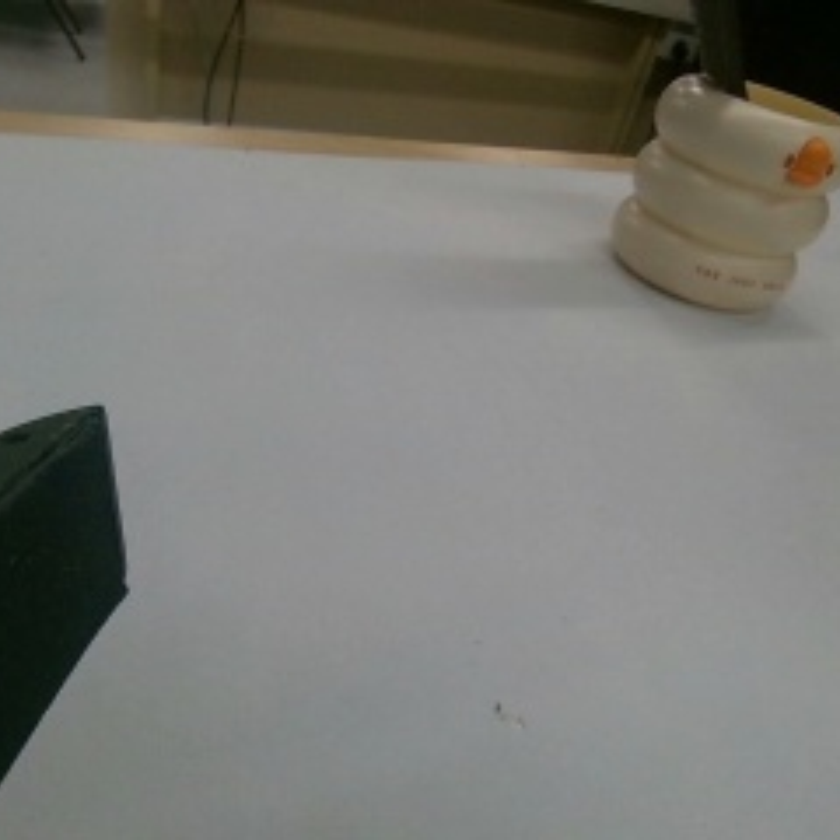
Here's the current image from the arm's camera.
Teleop here, how wide is the cup at (743, 159) so I can set the jaws?
Answer:
0.098 m
The cup at (743, 159) is how far from the camera?
Answer:
0.355 m
